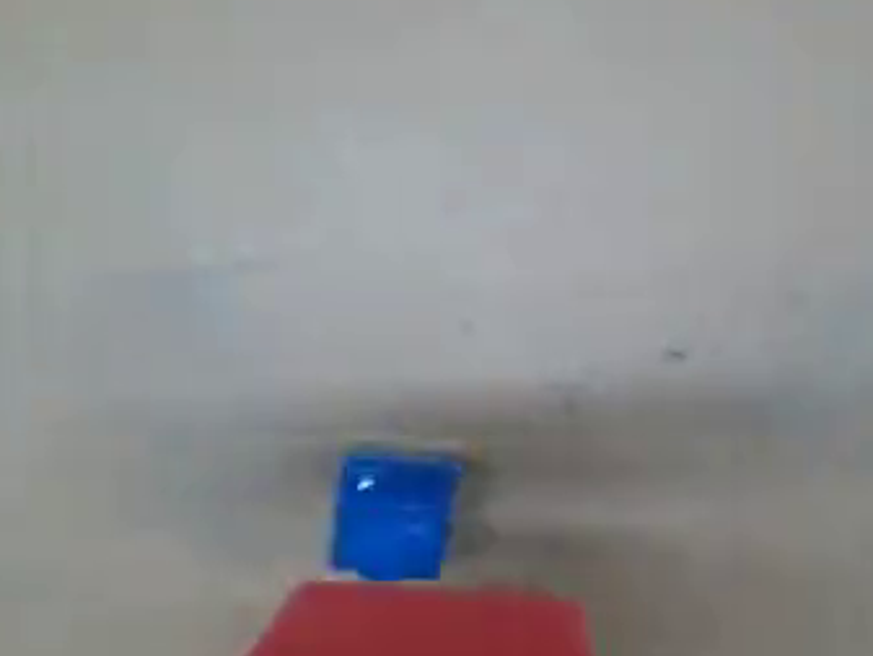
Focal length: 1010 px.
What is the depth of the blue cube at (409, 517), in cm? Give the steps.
Real span ≈ 3.2 cm
Edge pixels: (334, 509), (453, 522)
Apparent span = √((453 − 334)² + (522 − 509)²) = 120 px
Depth = focal length × real span / apparent span = 1010 × 3.2 / 120 = 26.9 cm
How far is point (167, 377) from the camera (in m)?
0.306
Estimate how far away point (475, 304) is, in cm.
30.4
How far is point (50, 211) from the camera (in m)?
0.302
